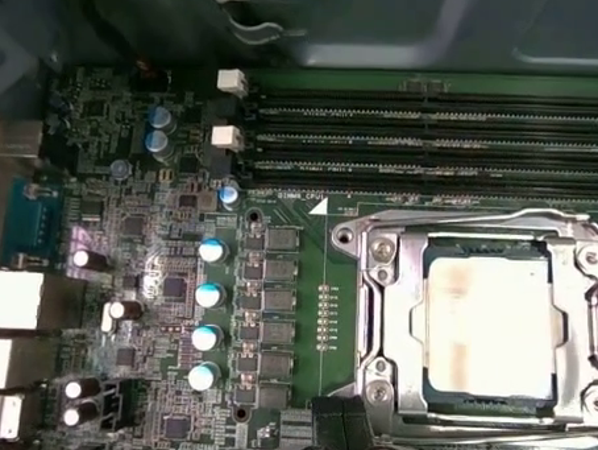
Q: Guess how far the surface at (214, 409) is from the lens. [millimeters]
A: The camera is 174 millimeters from the surface at (214, 409).
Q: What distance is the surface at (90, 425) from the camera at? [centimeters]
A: That's 17.3 centimeters.
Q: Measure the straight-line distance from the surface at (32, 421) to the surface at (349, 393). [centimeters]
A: Close to 10.3 centimeters.
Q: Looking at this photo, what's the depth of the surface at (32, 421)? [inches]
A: 6.7 inches from the camera.
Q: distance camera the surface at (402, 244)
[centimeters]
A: Looks like 17.4 centimeters.
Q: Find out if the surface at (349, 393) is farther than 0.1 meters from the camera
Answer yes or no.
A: yes
